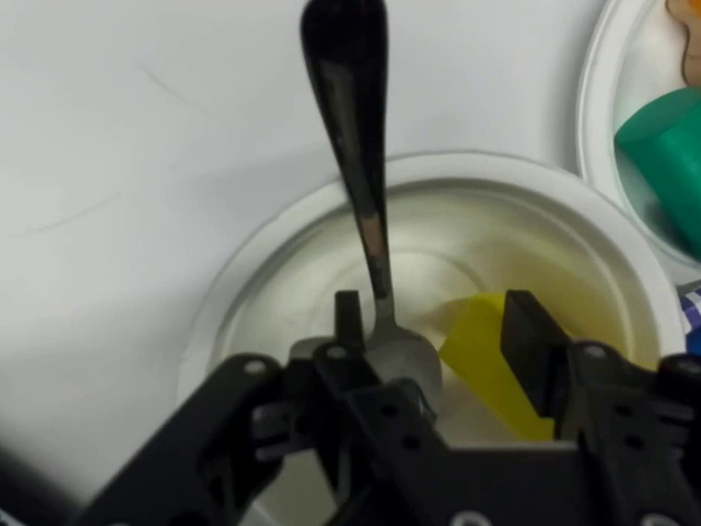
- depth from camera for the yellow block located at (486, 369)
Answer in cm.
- The image puts the yellow block located at (486, 369) at a depth of 17.5 centimeters.
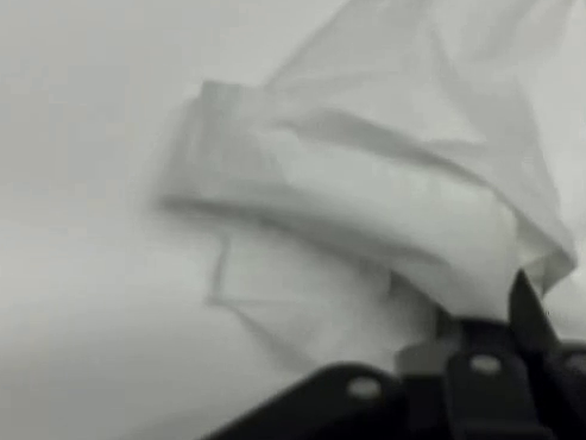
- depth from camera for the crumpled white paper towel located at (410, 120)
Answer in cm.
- The image puts the crumpled white paper towel located at (410, 120) at a depth of 15.8 centimeters.
